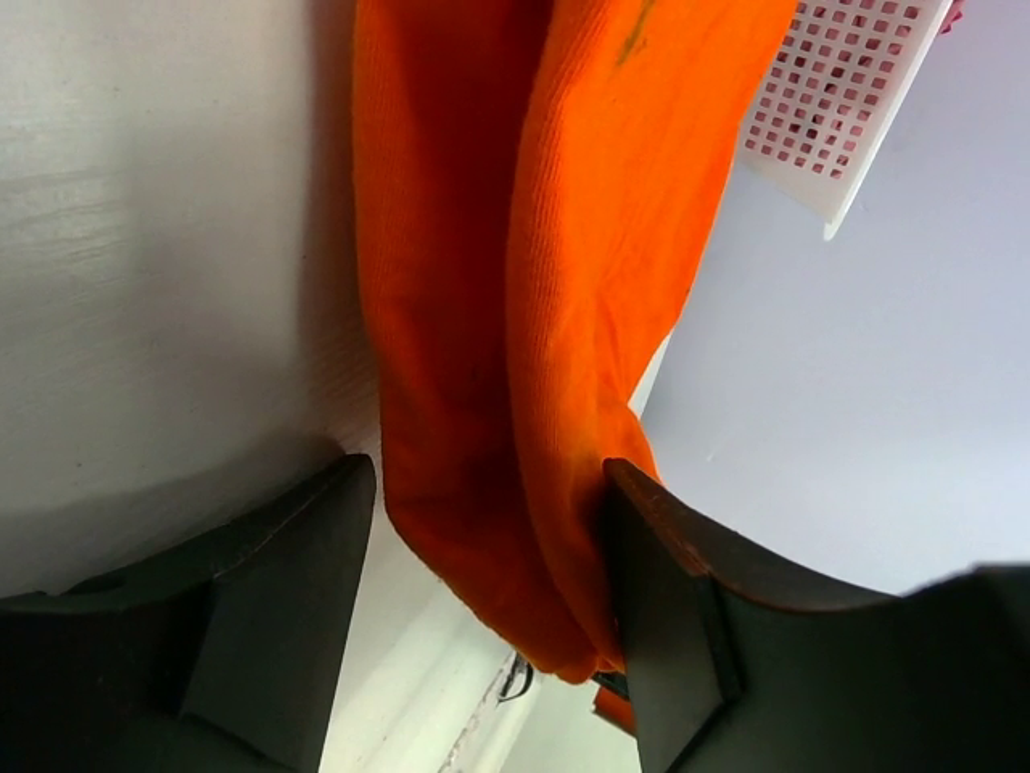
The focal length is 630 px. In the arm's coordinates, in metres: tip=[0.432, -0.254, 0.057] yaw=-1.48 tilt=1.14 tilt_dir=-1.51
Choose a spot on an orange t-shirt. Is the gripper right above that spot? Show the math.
Orange t-shirt: at (544, 144)
Where the gripper would land: (385, 427)
Error right in the image: about 0.011 m
Error up in the image: about 0.078 m
Image right, in the arm's axes = (cos(yaw), sin(yaw)) = (cos(-1.48), sin(-1.48)) = (0.091, -0.996)
Image up, in the arm's axes = (-sin(yaw), cos(yaw)) = (0.996, 0.091)
Move = error right * image right + error up * image up = 0.011 * (0.091, -0.996) + 0.078 * (0.996, 0.091) = (0.079, -0.004) m
Goal = tip + move = (0.432, -0.254) + (0.079, -0.004) = (0.511, -0.258) m
Distance to move = sqrt(0.079^2 + (-0.004)^2) = 0.079 m
Lined up (within 0.02 m)? 0.079 >= 0.02, so no
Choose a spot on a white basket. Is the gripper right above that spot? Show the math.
White basket: at (834, 87)
Where the gripper would land: (385, 427)
Error right in the image: about 0.423 m
Error up in the image: about -0.082 m, after correcting for the viewing angle (in raw pixels, the point is above the landing spot)
Image right, in the arm's axes = (cos(yaw), sin(yaw)) = (cos(-1.48), sin(-1.48)) = (0.091, -0.996)
Image up, in the arm's axes = (-sin(yaw), cos(yaw)) = (0.996, 0.091)
Move = error right * image right + error up * image up = 0.423 * (0.091, -0.996) + (-0.082) * (0.996, 0.091) = (-0.043, -0.429) m
Goal = tip + move = (0.432, -0.254) + (-0.043, -0.429) = (0.389, -0.683) m
Distance to move = sqrt((-0.043)^2 + (-0.429)^2) = 0.431 m
Lined up (within 0.02 m)? 0.431 >= 0.02, so no
